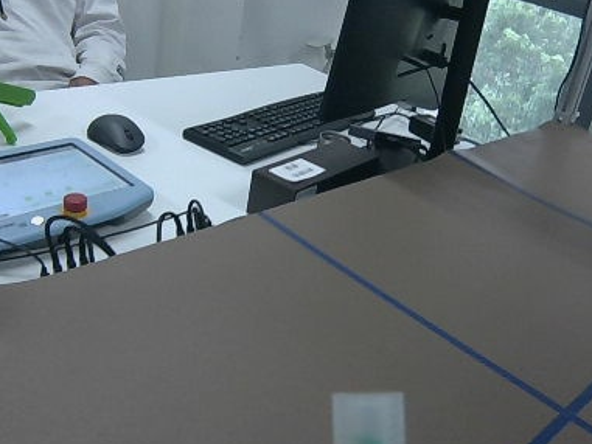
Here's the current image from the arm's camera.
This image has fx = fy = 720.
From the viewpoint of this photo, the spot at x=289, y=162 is 107.6 cm away.
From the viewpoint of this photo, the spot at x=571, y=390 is 64.1 cm away.
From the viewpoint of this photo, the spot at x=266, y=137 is 127.9 cm away.
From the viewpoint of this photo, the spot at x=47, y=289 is 64.8 cm away.
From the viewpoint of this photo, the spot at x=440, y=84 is 131.3 cm away.
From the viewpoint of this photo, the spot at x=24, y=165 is 101.1 cm away.
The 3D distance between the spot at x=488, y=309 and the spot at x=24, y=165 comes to 65.8 cm.
